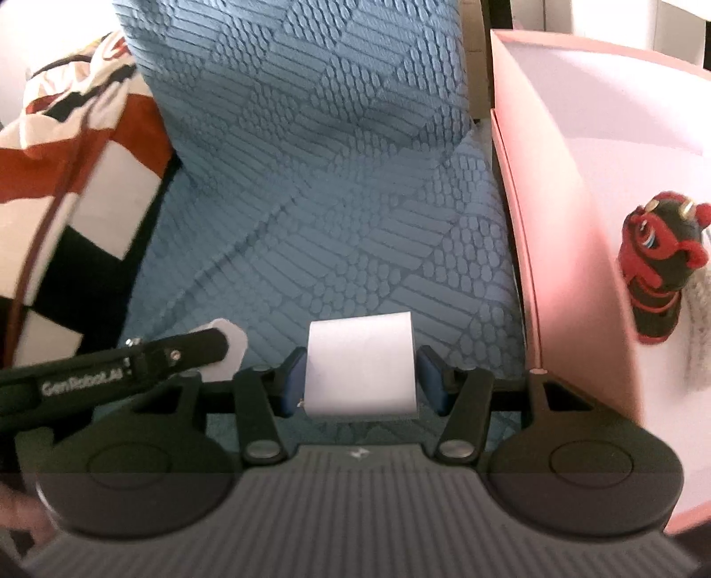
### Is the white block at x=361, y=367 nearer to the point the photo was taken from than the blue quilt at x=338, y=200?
Yes

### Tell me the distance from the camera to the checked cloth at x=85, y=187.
Roughly 247 millimetres

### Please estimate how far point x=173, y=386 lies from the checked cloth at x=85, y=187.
Roughly 318 millimetres

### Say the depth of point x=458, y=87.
Roughly 275 millimetres

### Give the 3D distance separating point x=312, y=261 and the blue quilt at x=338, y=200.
Roughly 73 millimetres

